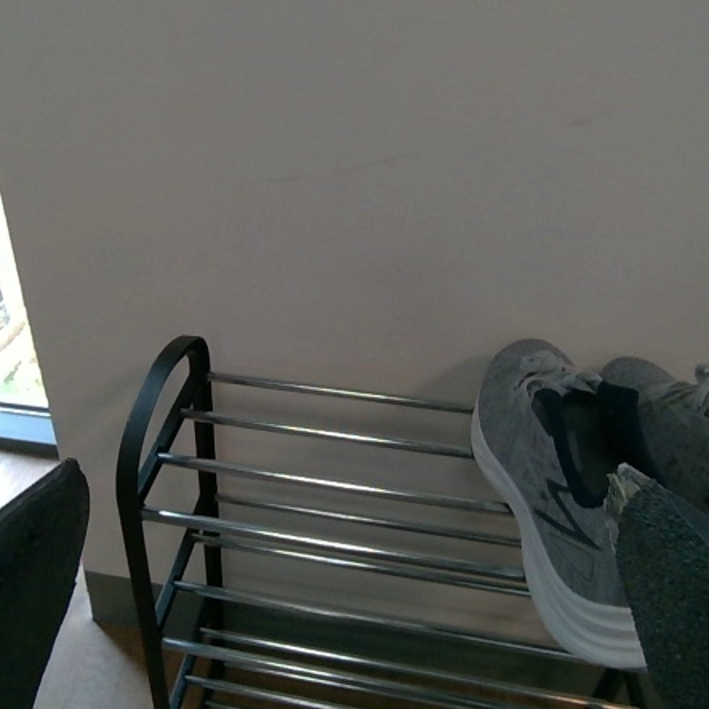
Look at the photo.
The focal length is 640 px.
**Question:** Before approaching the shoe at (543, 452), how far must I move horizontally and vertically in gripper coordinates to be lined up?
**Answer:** right: 14.8 centimetres, down: 17.6 centimetres

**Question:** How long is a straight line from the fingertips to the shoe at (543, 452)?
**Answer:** 32.0 centimetres

